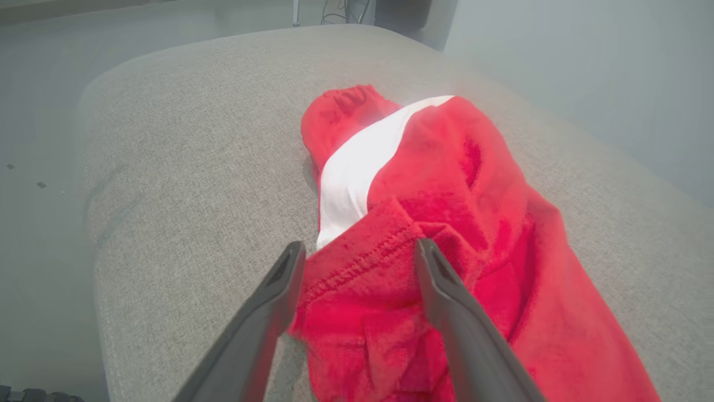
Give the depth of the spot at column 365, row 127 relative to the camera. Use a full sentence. Along the camera's viewing axis, the spot at column 365, row 127 is 18.6cm out.
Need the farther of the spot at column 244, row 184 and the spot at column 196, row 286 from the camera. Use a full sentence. Ranking the spot at column 244, row 184 and the spot at column 196, row 286 by depth, the farther comes out as the spot at column 244, row 184.
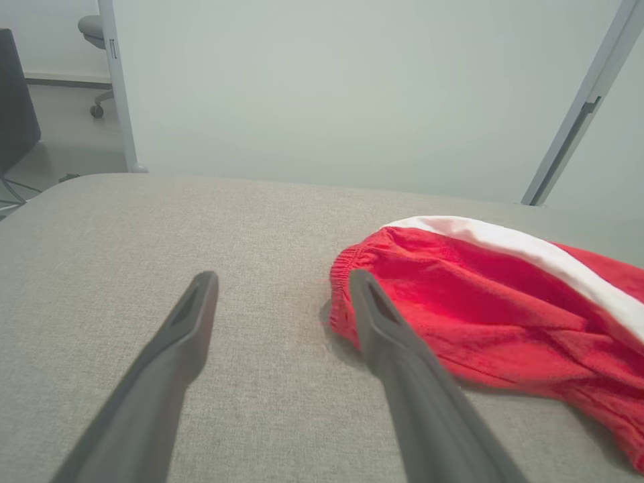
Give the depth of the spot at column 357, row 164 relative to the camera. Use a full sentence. Along the camera's viewing axis, the spot at column 357, row 164 is 81.2cm out.
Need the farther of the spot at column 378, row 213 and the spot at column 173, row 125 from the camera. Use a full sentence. Ranking the spot at column 378, row 213 and the spot at column 173, row 125 by depth, the farther comes out as the spot at column 173, row 125.
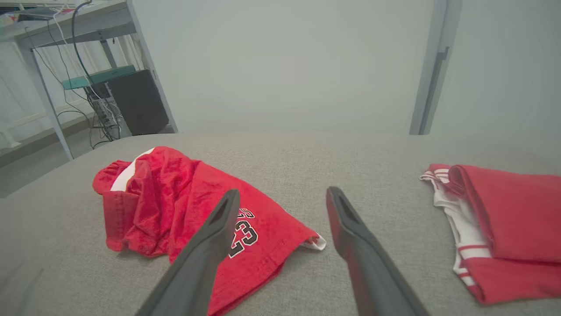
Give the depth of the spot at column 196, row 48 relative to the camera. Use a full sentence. Along the camera's viewing axis, the spot at column 196, row 48 is 77.4cm out.
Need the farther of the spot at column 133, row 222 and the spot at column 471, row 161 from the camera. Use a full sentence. Ranking the spot at column 133, row 222 and the spot at column 471, row 161 by depth, the farther comes out as the spot at column 471, row 161.
